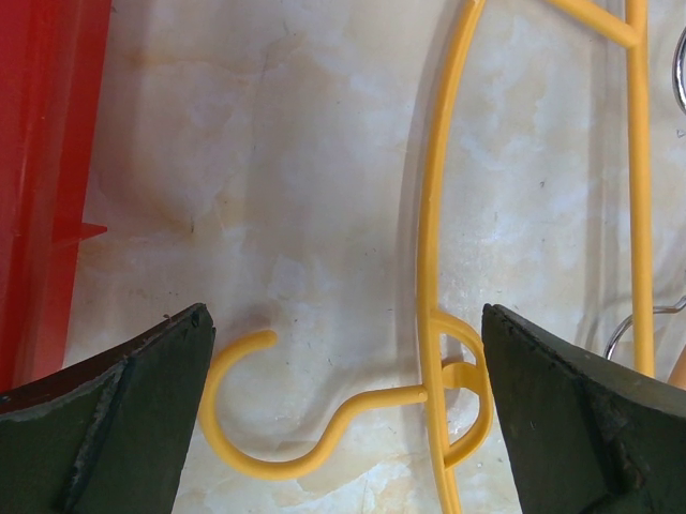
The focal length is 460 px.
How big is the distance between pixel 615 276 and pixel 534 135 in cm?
7.1

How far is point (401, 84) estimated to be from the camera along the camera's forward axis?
0.564 ft

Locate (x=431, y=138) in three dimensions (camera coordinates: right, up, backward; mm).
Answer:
(33, 45, -174)

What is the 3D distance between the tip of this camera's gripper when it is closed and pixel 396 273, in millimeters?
42

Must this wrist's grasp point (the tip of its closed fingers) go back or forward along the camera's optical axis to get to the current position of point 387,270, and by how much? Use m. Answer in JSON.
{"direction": "forward", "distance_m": 0.034}

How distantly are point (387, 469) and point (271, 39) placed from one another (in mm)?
178

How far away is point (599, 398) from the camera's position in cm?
7.9

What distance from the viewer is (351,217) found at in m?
0.178

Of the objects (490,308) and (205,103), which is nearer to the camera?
(490,308)

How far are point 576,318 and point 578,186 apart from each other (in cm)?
5.6

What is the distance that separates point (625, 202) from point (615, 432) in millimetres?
147

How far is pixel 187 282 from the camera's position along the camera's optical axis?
0.571 feet

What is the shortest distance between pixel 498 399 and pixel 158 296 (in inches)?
4.89

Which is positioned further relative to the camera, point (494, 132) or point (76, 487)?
point (494, 132)

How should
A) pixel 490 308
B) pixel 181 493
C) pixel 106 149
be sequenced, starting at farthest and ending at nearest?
pixel 181 493
pixel 106 149
pixel 490 308

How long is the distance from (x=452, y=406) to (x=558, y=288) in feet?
0.220

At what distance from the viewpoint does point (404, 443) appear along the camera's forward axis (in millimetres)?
197

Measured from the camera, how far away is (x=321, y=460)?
0.186 m

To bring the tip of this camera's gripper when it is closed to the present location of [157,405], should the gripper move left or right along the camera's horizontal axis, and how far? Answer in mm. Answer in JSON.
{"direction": "left", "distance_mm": 44}

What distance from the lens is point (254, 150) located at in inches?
6.66

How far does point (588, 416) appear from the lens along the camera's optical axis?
0.272 feet

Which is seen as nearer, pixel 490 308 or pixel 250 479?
pixel 490 308

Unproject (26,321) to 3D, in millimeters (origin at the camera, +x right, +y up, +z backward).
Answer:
(-69, -14, -100)

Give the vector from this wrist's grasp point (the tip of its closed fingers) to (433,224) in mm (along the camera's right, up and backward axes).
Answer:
(33, 32, -28)

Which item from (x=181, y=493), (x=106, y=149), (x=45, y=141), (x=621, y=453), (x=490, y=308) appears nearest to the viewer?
(x=621, y=453)

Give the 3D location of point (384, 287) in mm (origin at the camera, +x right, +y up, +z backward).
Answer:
(16, -12, -184)

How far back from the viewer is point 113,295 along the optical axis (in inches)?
6.74
